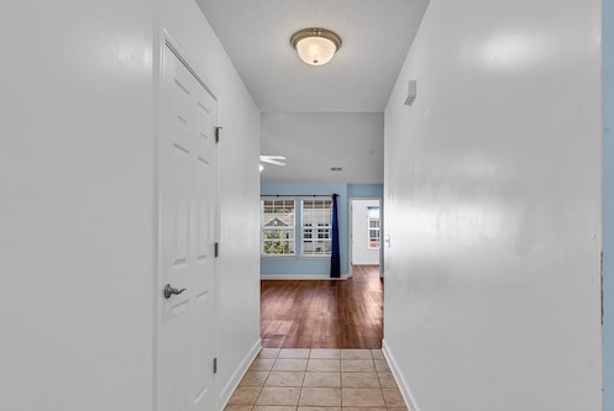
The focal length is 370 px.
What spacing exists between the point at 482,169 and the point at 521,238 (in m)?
0.36

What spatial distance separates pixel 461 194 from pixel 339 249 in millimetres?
7704

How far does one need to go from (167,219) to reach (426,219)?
1.34 metres

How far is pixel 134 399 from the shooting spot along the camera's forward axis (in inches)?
53.6

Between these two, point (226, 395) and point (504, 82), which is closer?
point (504, 82)

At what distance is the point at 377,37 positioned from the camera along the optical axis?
2487 millimetres

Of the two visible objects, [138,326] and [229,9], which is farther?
[229,9]

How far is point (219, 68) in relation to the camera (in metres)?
2.54

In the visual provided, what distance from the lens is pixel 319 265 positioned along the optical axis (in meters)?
9.19

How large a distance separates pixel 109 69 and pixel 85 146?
0.97 ft

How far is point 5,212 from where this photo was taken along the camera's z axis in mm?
847

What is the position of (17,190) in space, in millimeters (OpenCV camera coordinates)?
(-665, -32, 879)

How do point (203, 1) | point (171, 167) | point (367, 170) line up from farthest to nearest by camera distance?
point (367, 170), point (203, 1), point (171, 167)

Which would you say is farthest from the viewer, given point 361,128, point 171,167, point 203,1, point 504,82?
point 361,128

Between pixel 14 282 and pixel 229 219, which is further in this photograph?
pixel 229 219

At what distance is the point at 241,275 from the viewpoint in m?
2.99

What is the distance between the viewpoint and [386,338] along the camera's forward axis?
11.3 ft

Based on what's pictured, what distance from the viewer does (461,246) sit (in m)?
1.46

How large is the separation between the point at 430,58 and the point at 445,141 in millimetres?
591

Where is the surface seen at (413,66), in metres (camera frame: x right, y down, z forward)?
(0.71, -0.92, 2.48)

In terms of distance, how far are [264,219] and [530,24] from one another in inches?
335

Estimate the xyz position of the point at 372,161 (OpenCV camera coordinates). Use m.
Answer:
(1.36, -0.90, 7.60)

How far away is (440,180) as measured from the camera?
1788 millimetres
